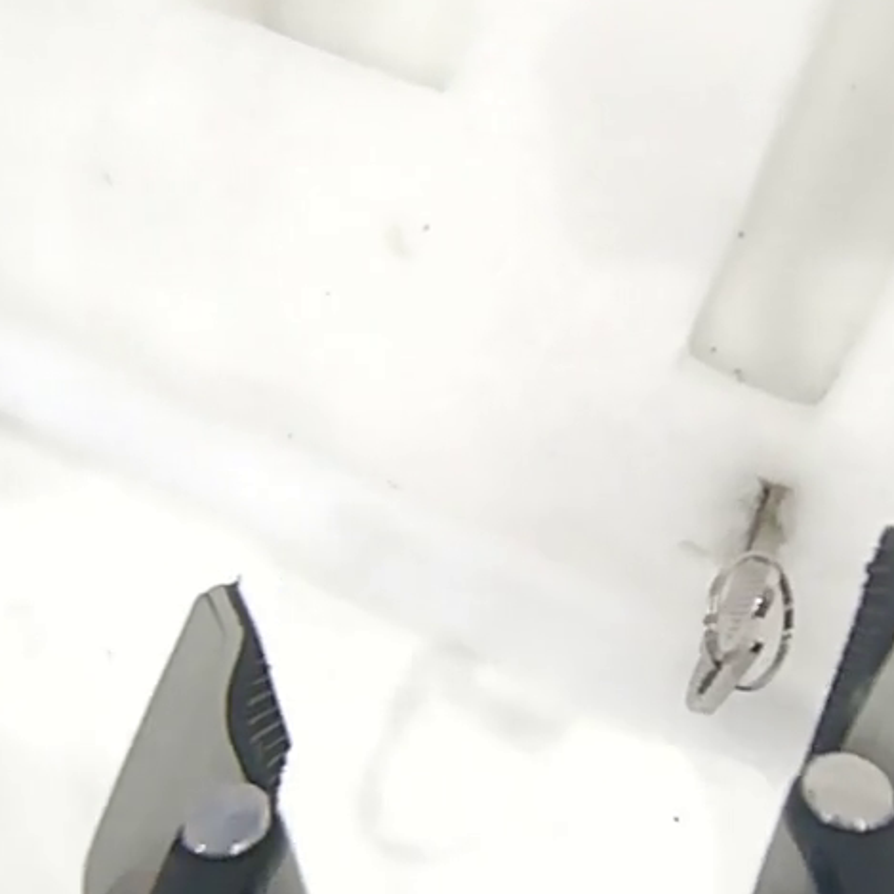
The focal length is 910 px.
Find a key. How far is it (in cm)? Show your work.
Location: (738, 618)
Edge pixels: (733, 695), (778, 484)
Apparent size = sqrt((778 - 733)^2 + (695 - 484)^2) = 216 px
Real size ≈ 3.5 cm
Depth = focal length * real size / apparent size = 910 * 3.5 / 216 = 14.7 cm
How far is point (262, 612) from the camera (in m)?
0.22
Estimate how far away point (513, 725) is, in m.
0.21
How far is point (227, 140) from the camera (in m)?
0.15
